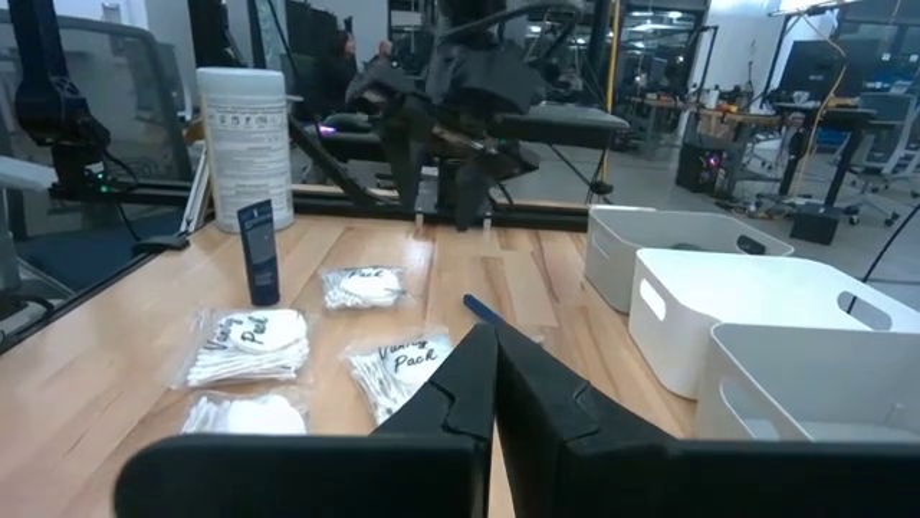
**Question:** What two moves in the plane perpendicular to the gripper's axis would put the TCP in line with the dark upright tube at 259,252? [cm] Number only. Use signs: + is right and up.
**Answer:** (-19.9, -9.1)

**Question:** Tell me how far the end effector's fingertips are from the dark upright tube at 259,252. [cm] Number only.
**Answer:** 38.8

